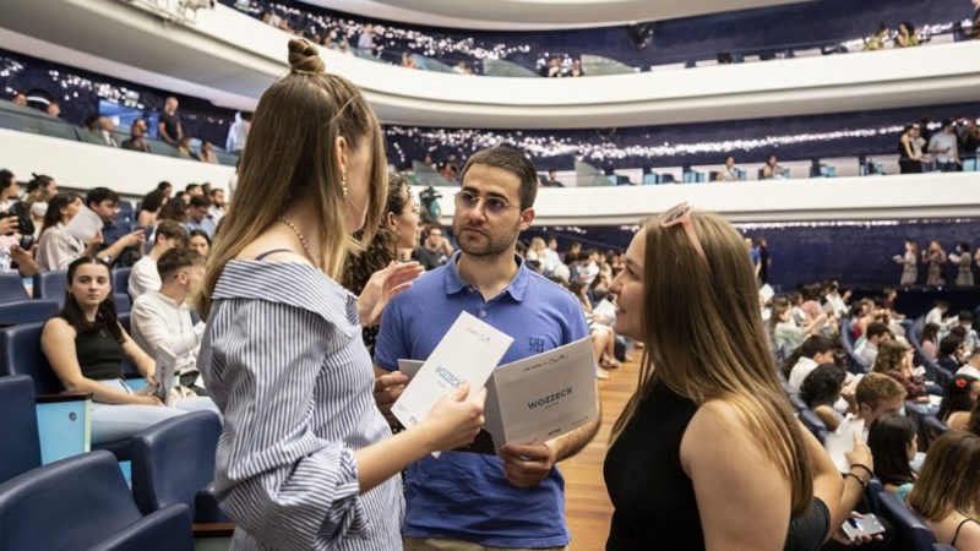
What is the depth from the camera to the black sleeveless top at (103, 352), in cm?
342.2
